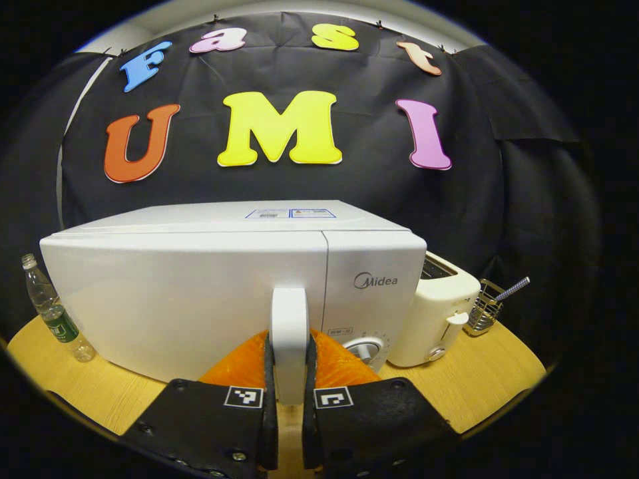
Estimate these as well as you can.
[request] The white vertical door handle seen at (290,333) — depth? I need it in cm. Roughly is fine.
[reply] roughly 10 centimetres
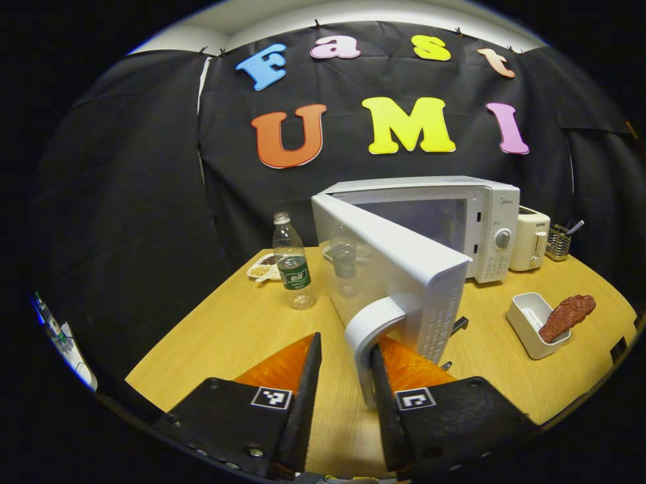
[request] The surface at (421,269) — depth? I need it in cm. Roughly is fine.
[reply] roughly 10 centimetres
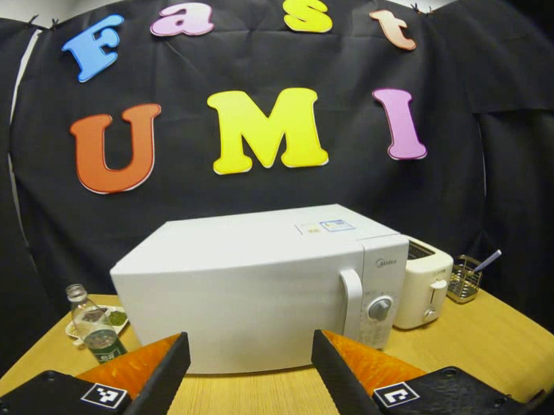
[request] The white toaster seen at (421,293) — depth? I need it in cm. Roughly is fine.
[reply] roughly 37 centimetres
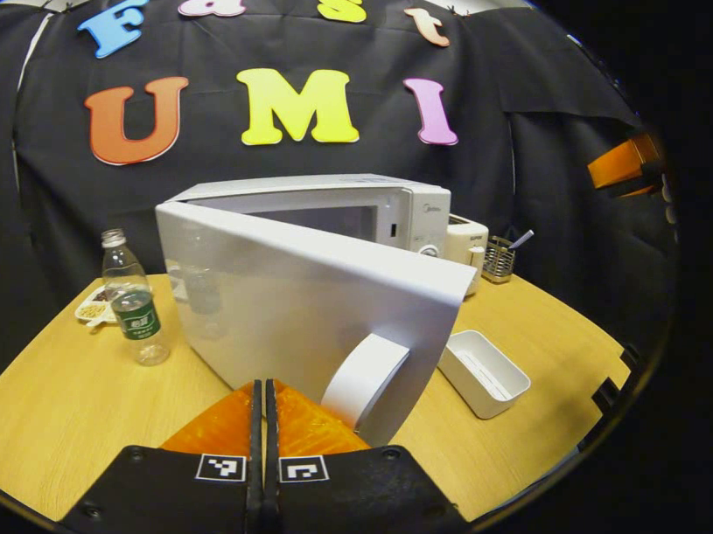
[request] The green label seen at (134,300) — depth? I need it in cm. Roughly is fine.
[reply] roughly 25 centimetres
